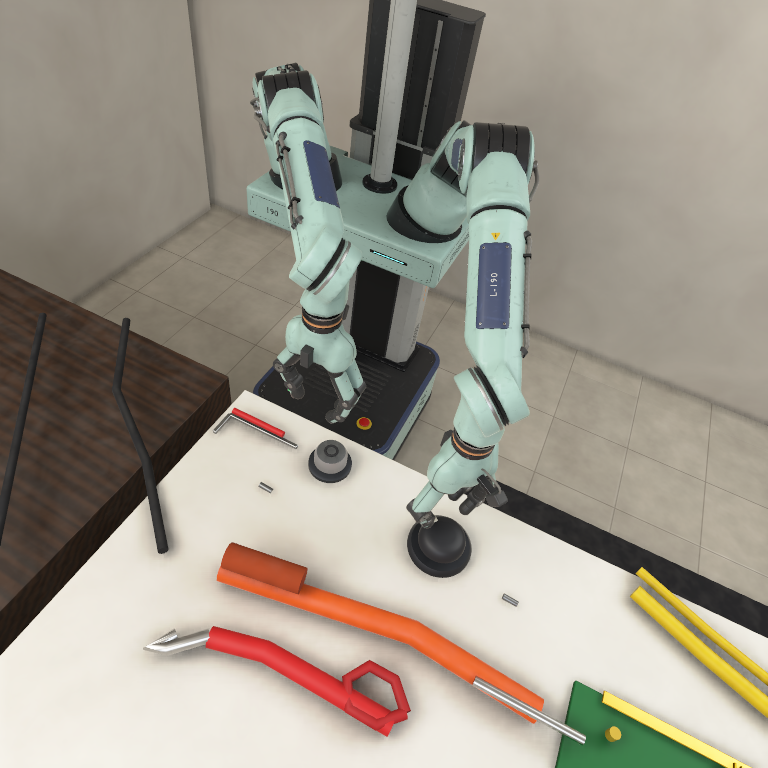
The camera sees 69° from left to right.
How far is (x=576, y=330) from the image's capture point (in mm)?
2466

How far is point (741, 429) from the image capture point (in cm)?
232.4

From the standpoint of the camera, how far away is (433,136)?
53.95 inches

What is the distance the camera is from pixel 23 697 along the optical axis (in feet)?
2.414

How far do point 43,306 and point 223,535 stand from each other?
765 millimetres

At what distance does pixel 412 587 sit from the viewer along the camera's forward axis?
35.48 inches

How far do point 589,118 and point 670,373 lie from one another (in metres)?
1.120

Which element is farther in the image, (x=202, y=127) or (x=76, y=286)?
(x=202, y=127)

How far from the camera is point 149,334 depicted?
88.78 inches

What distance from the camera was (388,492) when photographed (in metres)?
1.013

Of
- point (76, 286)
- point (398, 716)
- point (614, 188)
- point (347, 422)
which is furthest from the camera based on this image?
point (76, 286)

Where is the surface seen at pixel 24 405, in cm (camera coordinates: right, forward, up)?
(-66.0, 103.0, -3.9)

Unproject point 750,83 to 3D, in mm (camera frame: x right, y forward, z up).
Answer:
(1085, 1662, 890)

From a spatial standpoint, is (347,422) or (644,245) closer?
(347,422)

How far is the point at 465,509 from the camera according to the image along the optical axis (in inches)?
35.84

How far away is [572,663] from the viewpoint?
2.802 feet

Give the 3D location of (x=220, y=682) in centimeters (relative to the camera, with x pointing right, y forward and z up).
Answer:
(-22.6, 77.7, -41.3)

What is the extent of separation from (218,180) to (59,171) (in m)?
0.909

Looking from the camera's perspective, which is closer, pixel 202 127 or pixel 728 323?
pixel 728 323

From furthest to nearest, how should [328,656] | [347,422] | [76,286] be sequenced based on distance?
[76,286] > [347,422] > [328,656]

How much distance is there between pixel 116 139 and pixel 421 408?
1.573 m

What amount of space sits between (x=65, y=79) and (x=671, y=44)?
1.944 m

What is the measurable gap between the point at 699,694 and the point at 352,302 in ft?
4.484
